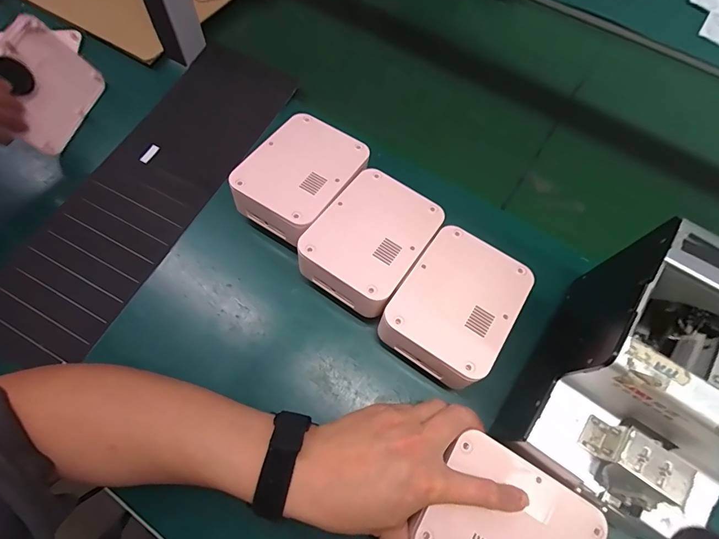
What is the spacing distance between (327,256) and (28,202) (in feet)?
1.259

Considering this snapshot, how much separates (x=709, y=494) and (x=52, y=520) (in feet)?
1.490

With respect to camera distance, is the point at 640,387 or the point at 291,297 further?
the point at 291,297

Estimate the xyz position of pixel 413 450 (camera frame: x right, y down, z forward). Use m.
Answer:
(0.037, 0.123, 0.267)

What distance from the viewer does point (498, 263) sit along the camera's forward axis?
1.212 ft

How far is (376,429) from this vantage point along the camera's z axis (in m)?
0.279

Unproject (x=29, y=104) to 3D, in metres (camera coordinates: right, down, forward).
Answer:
(-0.362, -0.180, 0.421)

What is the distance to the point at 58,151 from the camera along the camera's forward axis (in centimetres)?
44.9

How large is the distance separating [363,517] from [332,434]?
55mm

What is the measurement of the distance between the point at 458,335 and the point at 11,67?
52.3 centimetres

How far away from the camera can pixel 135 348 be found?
36.3cm

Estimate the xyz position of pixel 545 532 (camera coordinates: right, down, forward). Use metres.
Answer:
(0.135, 0.191, 0.287)

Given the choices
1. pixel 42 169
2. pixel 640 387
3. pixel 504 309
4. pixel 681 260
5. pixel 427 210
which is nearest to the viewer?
pixel 640 387

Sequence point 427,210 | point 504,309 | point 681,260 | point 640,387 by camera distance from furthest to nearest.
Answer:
point 427,210
point 504,309
point 681,260
point 640,387

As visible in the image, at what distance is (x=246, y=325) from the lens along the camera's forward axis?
0.388m

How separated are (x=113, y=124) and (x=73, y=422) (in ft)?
1.240

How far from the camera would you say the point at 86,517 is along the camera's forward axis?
17.93 inches

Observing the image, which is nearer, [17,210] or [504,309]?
[504,309]

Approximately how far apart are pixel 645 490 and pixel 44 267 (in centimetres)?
57.5

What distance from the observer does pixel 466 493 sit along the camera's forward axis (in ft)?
0.850

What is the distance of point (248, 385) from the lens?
365 millimetres

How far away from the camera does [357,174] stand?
39.9 cm

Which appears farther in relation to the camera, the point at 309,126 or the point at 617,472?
the point at 309,126
